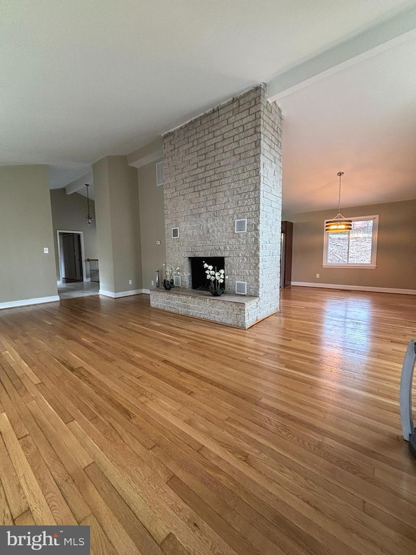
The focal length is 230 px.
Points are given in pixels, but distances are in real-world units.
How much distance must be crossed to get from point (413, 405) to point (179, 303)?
331 cm

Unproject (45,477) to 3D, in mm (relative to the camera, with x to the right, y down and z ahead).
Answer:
(-840, 1030, 1205)

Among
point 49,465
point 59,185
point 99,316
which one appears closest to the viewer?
point 49,465

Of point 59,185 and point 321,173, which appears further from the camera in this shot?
point 59,185

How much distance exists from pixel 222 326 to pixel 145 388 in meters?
1.75

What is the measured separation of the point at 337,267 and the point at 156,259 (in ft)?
18.1

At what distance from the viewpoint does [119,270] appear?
243 inches

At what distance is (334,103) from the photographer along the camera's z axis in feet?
11.7

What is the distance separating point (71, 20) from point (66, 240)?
9712 mm

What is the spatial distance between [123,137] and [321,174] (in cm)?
453

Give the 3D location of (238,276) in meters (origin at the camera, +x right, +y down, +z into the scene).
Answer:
(0.51, -0.01, 3.89)

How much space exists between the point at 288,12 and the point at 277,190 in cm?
209

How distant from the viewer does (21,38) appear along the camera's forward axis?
2.32m

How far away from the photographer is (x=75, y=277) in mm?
10336

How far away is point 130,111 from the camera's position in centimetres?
379

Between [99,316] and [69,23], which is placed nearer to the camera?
[69,23]

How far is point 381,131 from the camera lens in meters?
4.00

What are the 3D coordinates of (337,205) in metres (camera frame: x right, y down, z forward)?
(3.85, -2.15, 6.97)

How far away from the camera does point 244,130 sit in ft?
11.7

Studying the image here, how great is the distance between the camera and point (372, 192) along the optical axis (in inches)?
237

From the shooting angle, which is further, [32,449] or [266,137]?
[266,137]

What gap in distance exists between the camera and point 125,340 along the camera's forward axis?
3096 mm

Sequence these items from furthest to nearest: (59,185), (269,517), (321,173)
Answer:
(59,185), (321,173), (269,517)
